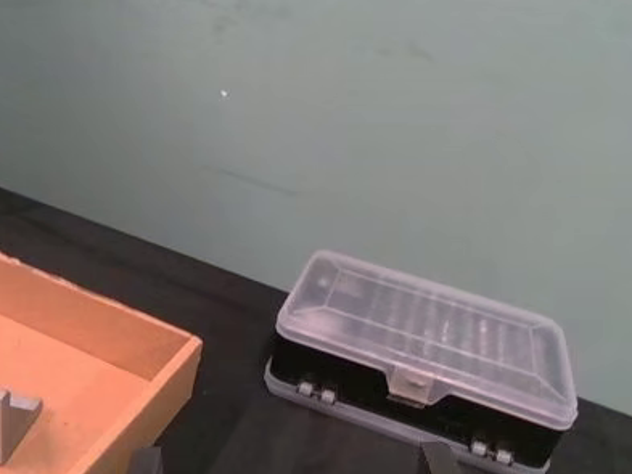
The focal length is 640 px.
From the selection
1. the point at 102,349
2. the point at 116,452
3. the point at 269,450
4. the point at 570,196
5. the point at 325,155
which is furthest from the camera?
the point at 325,155

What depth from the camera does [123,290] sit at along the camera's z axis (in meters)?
0.402

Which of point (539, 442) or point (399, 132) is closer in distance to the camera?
point (539, 442)

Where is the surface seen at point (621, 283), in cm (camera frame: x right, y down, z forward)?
(29.3, 4.5, 64.6)

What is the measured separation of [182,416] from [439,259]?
429mm

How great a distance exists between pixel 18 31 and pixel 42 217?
1.338 ft

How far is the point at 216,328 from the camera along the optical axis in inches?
15.38

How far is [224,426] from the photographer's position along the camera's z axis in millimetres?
321

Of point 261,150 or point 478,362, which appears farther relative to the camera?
point 261,150

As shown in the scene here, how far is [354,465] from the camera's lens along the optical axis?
0.320 metres

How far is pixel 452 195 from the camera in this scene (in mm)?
661

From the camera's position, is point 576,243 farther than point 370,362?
Yes

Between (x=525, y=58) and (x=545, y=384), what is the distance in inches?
13.99

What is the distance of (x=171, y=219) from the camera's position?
2.564 feet

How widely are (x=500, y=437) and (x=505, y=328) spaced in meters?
0.068

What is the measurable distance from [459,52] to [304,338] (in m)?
0.381

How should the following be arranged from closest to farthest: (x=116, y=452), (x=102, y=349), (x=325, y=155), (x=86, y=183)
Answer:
1. (x=116, y=452)
2. (x=102, y=349)
3. (x=325, y=155)
4. (x=86, y=183)

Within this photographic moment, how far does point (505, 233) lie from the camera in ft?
2.166

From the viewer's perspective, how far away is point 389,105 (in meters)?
0.644

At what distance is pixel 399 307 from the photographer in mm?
368

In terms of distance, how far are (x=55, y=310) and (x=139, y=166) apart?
0.453m

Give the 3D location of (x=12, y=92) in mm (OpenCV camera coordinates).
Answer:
(-393, -188, 781)

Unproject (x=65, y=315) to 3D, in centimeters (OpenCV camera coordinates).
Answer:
(-13.8, 4.4, 33.6)
